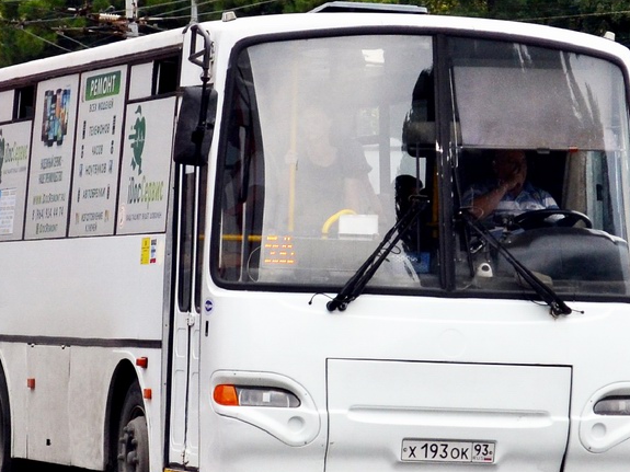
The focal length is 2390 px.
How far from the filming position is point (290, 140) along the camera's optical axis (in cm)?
1211

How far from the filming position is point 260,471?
38.6 feet

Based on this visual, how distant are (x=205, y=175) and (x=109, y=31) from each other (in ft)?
175

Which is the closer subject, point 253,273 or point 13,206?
point 253,273

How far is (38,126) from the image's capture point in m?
15.4

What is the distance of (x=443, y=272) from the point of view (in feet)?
39.4

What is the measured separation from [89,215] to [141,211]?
1.03m

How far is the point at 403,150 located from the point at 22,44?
65.0 meters

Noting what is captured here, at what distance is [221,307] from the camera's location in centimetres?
1187

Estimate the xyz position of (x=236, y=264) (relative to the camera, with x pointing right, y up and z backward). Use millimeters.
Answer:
(-394, -142, -11967)

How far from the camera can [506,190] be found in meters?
12.2

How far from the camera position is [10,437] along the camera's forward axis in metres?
15.3

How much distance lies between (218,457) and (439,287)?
4.55 feet

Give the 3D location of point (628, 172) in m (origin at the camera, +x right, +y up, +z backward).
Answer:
(1.67, 0.34, -12.70)

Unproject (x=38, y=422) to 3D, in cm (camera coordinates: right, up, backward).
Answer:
(-169, -114, -1472)

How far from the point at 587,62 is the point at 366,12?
124 cm

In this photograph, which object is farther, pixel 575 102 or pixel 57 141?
pixel 57 141

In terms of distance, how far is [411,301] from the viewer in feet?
39.2

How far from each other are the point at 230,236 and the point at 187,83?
1.12 m

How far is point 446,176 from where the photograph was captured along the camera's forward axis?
12.1 meters

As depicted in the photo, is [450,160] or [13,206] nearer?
[450,160]
